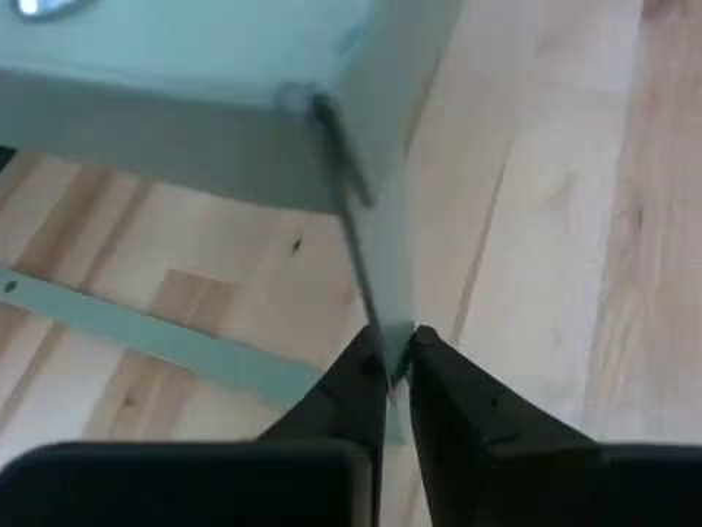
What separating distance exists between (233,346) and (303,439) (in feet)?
0.517

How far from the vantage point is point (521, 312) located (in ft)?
0.603

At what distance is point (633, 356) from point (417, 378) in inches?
4.70

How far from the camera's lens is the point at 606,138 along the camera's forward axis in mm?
207

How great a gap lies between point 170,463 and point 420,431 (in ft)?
0.204

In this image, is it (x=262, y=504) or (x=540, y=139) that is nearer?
(x=262, y=504)

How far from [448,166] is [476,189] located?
0.059 ft

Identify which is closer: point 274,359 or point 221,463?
point 221,463

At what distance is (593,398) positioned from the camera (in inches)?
6.47

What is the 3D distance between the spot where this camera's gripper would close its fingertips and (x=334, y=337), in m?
0.096

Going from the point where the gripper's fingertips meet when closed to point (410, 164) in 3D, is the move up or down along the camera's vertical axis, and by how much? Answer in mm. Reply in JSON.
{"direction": "up", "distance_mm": 65}

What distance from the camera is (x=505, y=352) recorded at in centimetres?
17.8

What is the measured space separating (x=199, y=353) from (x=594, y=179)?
18.7cm

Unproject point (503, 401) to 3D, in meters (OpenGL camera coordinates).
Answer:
(0.023, -0.020, -0.070)

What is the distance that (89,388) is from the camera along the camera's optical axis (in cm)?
20.7

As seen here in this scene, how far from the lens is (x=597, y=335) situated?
174 mm

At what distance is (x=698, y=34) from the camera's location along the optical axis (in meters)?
0.222

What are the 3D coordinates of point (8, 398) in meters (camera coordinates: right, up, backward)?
(-0.152, -0.060, -0.209)

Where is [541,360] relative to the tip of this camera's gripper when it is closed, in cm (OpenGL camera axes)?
(6.0, -1.7, -6.5)

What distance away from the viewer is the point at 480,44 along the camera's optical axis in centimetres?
24.9

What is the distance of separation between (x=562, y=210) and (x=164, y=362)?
18.4 cm

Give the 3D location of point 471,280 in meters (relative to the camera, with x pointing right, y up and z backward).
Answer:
(0.049, -0.007, -0.193)

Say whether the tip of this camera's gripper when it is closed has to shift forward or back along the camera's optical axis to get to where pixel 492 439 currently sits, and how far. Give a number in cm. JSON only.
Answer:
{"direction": "back", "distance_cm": 5.0}

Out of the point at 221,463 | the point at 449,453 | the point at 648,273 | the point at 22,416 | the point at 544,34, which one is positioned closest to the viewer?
the point at 221,463

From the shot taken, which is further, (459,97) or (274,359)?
(459,97)

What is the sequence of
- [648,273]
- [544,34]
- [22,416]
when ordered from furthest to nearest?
1. [544,34]
2. [22,416]
3. [648,273]

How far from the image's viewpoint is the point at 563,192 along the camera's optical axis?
20.2cm
